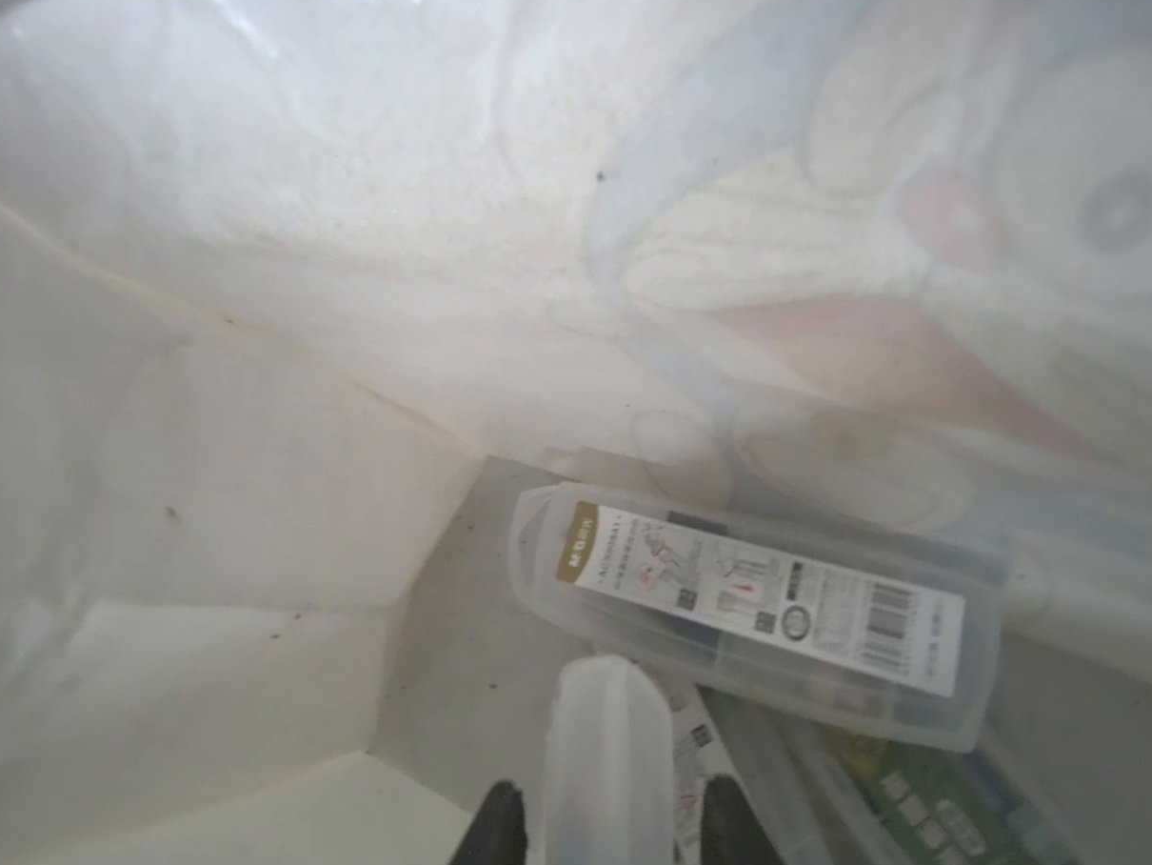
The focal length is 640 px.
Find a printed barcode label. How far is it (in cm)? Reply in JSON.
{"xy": [878, 625], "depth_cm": 16.8}
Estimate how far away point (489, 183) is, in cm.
9.3
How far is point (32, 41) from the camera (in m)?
0.080
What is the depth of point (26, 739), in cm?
11.2
